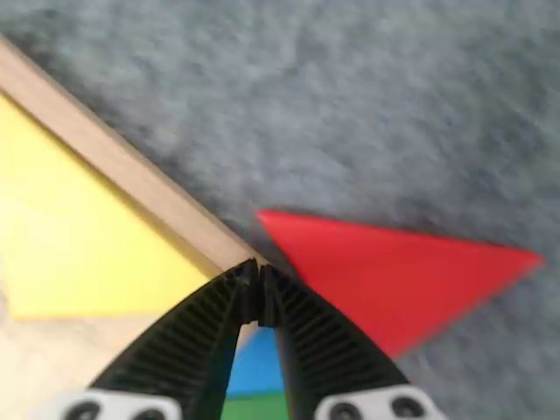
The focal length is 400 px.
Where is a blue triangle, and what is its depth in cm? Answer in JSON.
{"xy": [255, 369], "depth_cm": 13.5}
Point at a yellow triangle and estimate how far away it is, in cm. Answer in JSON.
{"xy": [82, 254], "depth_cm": 12.0}
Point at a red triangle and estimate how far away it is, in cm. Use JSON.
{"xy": [401, 283], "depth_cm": 13.6}
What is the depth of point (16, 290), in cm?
12.1
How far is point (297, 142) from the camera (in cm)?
13.1
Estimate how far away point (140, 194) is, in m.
0.120
